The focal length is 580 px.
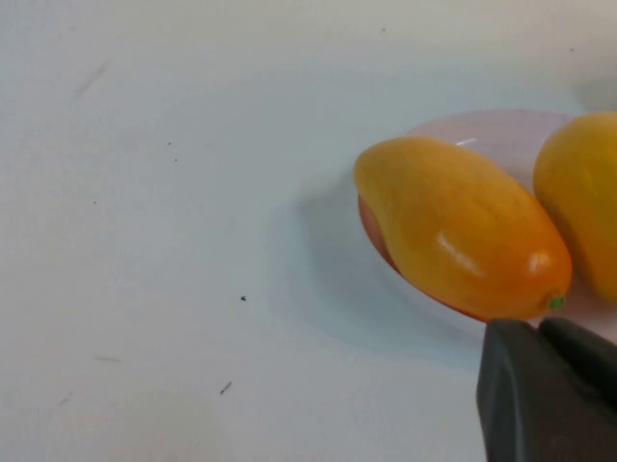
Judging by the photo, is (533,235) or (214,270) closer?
(533,235)

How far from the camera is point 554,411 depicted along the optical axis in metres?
0.077

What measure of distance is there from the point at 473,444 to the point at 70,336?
181 millimetres

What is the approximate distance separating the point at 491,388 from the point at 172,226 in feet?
0.819

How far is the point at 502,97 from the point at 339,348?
0.807 ft

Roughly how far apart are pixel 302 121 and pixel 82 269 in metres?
0.177

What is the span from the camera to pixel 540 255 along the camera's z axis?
223 mm

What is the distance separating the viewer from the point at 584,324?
26.3cm

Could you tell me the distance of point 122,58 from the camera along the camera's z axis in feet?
1.541

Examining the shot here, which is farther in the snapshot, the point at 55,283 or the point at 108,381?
the point at 55,283

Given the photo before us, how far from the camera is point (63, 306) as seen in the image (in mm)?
284

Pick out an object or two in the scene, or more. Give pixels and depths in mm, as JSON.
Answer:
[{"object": "orange mango", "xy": [458, 225], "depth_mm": 233}]

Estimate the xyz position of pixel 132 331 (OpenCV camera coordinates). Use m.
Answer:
(-0.080, 0.041, 0.272)

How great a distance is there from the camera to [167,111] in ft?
1.348

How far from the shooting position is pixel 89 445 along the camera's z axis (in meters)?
0.232

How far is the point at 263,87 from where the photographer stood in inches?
17.02

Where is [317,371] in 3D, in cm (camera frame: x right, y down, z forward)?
(0.5, 5.5, 25.4)

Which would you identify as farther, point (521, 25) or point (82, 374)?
point (521, 25)
